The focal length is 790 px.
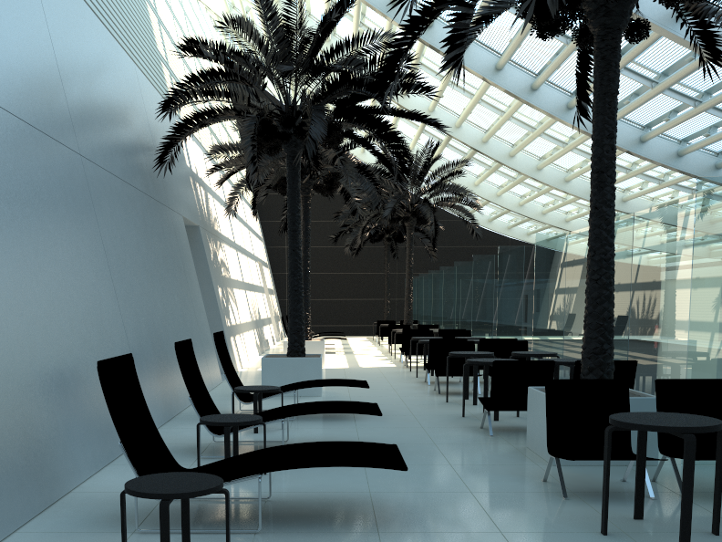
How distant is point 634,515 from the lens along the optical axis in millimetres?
5524

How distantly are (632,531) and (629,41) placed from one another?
17.6 ft

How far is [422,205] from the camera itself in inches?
1023

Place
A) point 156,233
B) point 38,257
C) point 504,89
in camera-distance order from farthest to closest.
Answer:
point 504,89 > point 156,233 > point 38,257

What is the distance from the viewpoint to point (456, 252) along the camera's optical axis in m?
38.6

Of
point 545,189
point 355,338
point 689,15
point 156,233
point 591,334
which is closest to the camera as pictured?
point 591,334

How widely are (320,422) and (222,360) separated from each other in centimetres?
155

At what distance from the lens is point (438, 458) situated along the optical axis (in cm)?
772

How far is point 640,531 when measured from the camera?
17.1 ft

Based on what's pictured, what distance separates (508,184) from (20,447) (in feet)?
86.0

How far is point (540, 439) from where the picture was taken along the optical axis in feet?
25.7

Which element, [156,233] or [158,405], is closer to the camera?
[158,405]

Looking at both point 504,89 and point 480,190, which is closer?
point 504,89

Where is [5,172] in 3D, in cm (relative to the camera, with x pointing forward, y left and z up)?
(670, 296, 81)

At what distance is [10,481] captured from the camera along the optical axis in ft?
17.0

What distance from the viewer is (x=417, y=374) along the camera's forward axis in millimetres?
17202

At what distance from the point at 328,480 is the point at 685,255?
4.75 m

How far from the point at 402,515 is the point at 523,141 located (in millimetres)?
19851

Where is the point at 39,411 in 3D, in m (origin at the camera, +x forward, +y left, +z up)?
(6.01, 2.51, -1.08)

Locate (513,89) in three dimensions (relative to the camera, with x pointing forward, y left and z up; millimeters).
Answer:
(19880, -3570, 4174)

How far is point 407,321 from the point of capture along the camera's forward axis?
1057 inches

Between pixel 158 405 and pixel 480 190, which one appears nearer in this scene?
pixel 158 405

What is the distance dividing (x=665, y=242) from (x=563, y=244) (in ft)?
12.6
